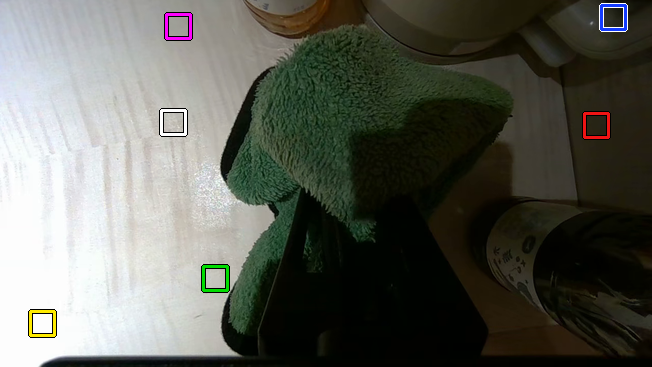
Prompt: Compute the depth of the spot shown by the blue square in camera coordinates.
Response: 17.2 cm

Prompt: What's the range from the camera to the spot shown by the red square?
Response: 22.5 cm

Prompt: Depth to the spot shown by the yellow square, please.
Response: 26.8 cm

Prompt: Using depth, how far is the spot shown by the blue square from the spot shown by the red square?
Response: 8.0 cm

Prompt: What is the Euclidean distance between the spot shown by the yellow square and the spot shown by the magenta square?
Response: 26.7 cm

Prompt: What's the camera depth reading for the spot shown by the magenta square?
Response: 26.1 cm

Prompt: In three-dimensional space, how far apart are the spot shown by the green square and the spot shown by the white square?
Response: 13.0 cm

